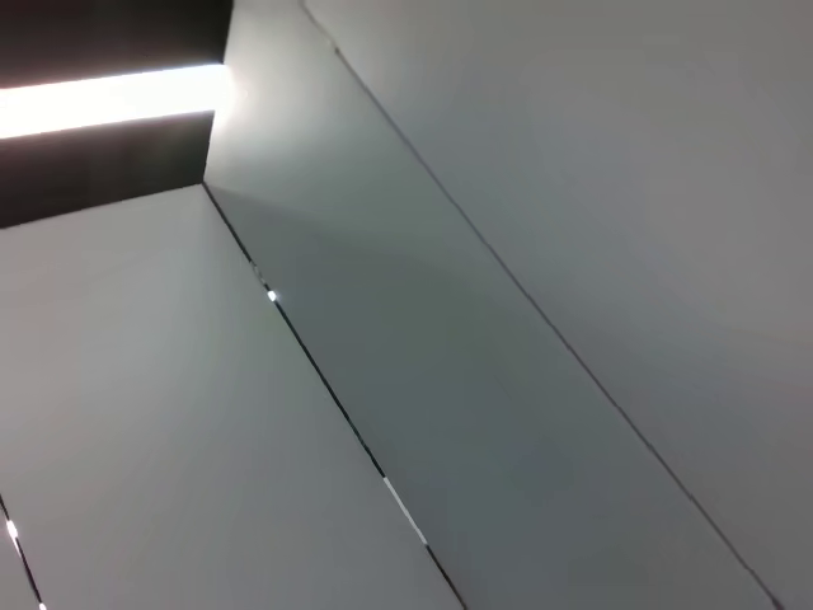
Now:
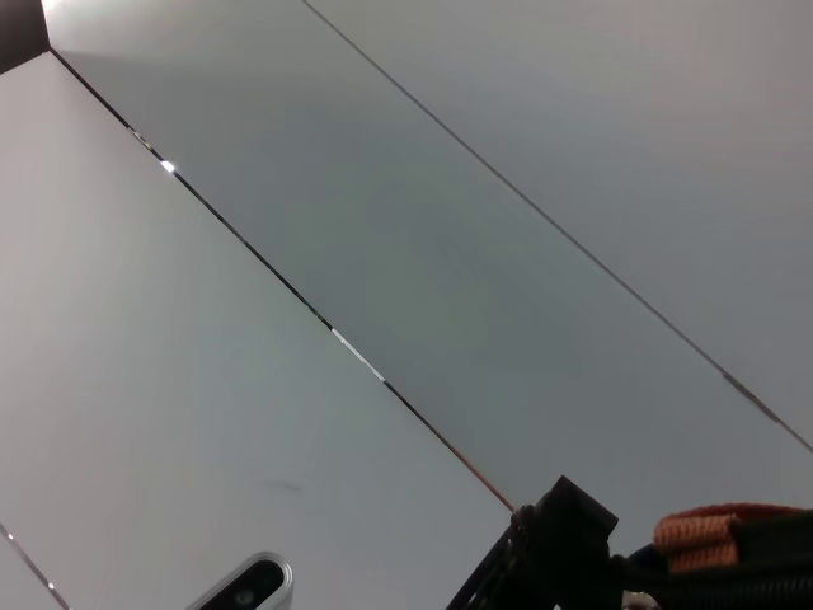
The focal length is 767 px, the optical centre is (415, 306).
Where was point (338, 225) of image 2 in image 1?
[419, 381]
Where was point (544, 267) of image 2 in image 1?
[610, 459]
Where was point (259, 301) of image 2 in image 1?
[324, 437]
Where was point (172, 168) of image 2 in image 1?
[275, 298]
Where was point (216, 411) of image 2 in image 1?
[261, 531]
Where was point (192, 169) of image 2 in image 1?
[293, 302]
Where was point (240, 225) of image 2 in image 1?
[325, 364]
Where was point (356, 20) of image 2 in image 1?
[485, 213]
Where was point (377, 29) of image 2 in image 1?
[502, 224]
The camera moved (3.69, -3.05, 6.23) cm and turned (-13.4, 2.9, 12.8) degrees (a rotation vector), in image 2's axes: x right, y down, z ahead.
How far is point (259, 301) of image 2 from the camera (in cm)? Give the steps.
Match in image 1: (324, 437)
Lens distortion: small
Without the rotation = (324, 437) rotated by (13.4, -2.9, -12.8) degrees = (297, 279)
Parallax in x = 297 − 259 = 38 px
Pixels from centre = 297 − 415 = -118 px
Depth = (focal length × move right − pixels from centre × move ahead) ÷ parallax = (767 × 3.69 − (-118) × 6.23) ÷ 38 = (2830.23 − (-735.14)) ÷ 38 = 3565.37 ÷ 38 = 93.8 cm
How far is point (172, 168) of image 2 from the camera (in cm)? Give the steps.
Match in image 1: (275, 298)
Lens distortion: small
Without the rotation = (275, 298) rotated by (13.4, -2.9, -12.8) degrees = (212, 153)
Parallax in x = 212 − 172 = 40 px
Pixels from centre = 212 − 415 = -203 px
Depth = (focal length × move right − pixels from centre × move ahead) ÷ parallax = (767 × 3.69 − (-203) × 6.23) ÷ 40 = (2830.23 − (-1264.69)) ÷ 40 = 4094.92 ÷ 40 = 102.4 cm
